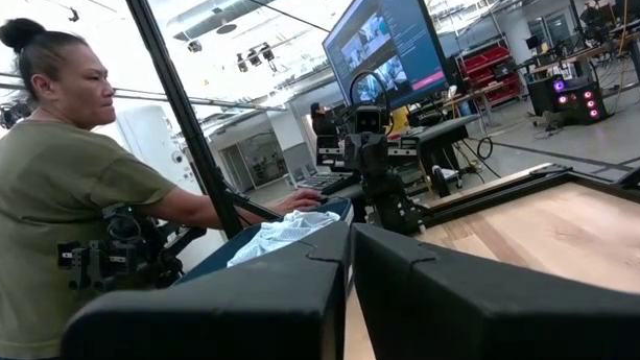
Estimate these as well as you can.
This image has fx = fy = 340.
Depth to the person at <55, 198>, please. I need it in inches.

around 28.8 inches

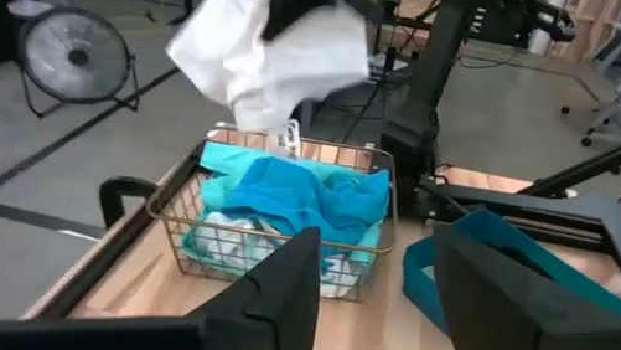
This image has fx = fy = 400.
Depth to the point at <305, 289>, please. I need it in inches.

around 3.1 inches

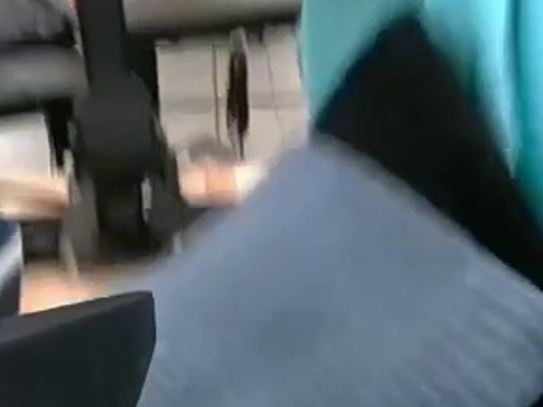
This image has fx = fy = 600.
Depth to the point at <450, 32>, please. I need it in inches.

around 5.2 inches

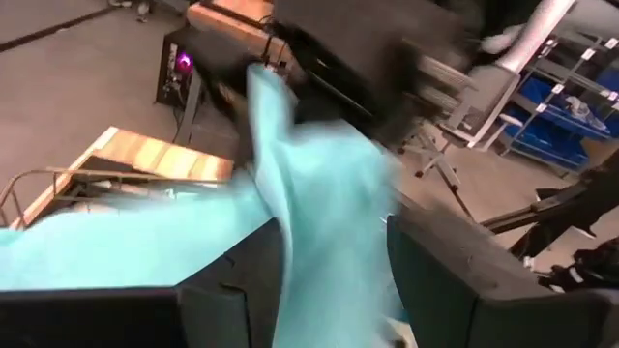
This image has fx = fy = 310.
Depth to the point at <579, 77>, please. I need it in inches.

around 158.8 inches

